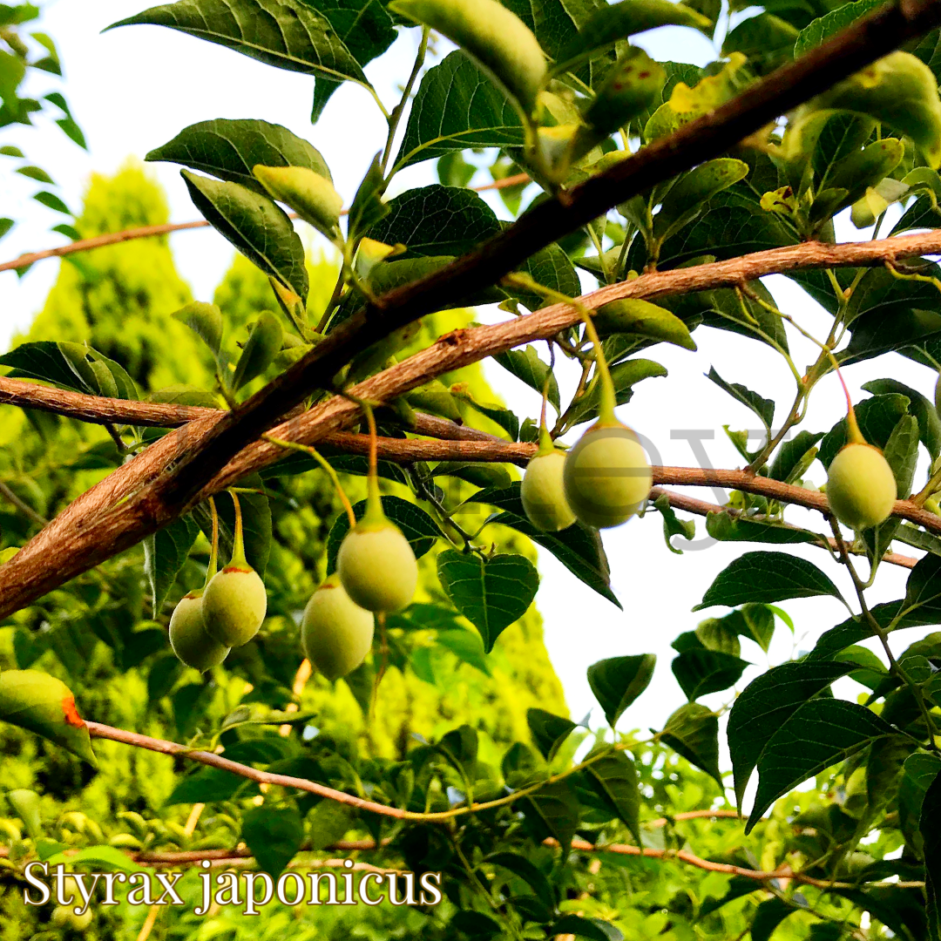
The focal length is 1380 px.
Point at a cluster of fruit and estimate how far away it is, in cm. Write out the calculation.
Pixel: (326, 612)
Endpoints: (169, 632), (416, 571)
Apparent span = sqrt((416 - 169)^2 + (632 - 571)^2) = 254 px
True span ≈ 3.4 cm
Distance from the camera = focal length * true span / apparent span = 1380 * 3.4 / 254 = 18.5 cm
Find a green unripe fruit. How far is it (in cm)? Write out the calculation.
Pixel: (335, 631)
Endpoints: (329, 576), (340, 677)
Apparent span = sqrt((340 - 329)^2 + (677 - 576)^2) = 102 px
True span ≈ 1.3 cm
Distance from the camera = focal length * true span / apparent span = 1380 * 1.3 / 102 = 17.6 cm
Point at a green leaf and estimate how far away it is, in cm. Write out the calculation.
Pixel: (238, 150)
Endpoints: (148, 153), (321, 155)
Apparent span = sqrt((321 - 148)^2 + (155 - 153)^2) = 173 px
True span ≈ 2.5 cm
Distance from the camera = focal length * true span / apparent span = 1380 * 2.5 / 173 = 19.9 cm
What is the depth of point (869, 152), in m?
0.201
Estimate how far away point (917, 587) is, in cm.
24.3
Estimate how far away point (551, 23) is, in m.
0.206
